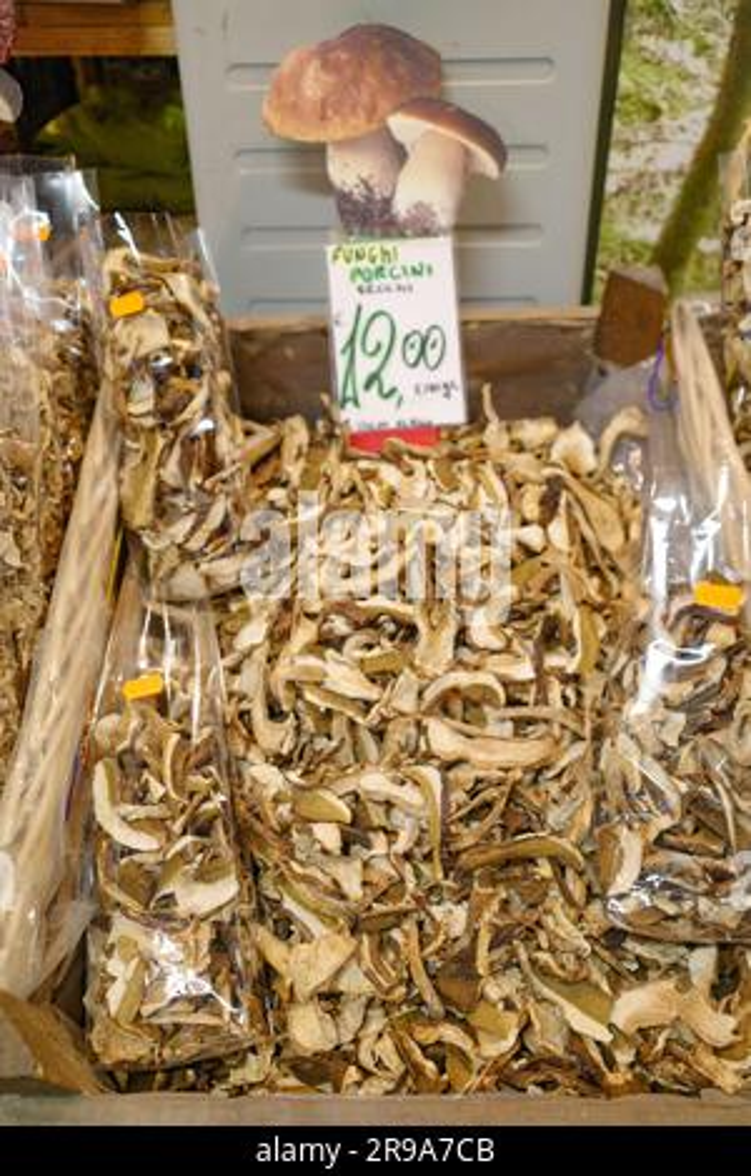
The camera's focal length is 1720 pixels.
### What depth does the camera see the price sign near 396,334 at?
Around 44.6 inches.

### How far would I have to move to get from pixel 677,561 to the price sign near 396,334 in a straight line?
Around 9.9 inches.

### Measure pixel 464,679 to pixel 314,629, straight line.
Around 3.8 inches.

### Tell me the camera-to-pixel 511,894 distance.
Around 37.8 inches.

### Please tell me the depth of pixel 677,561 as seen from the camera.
Around 40.1 inches.

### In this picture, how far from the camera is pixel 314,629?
Around 40.1 inches.

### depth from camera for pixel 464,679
Around 38.8 inches.

